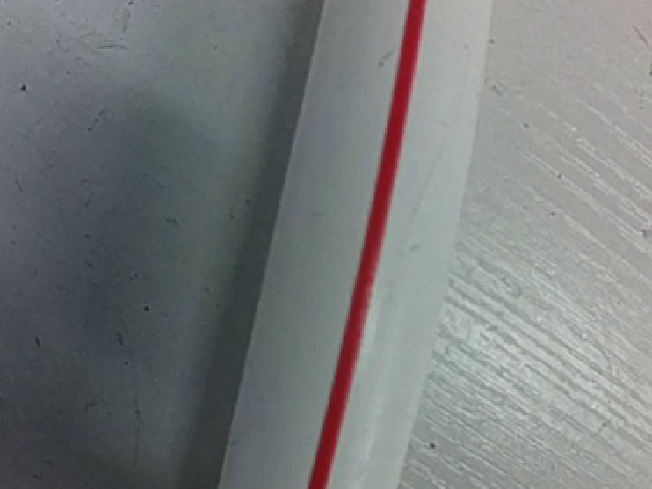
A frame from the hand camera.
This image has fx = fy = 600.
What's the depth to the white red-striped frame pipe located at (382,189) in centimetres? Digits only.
9.0
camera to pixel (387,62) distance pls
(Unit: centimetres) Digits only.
9.3
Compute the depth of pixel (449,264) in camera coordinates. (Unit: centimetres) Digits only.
9.6
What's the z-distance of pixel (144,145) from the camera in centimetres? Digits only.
9.8
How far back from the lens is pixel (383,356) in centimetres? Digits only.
8.9
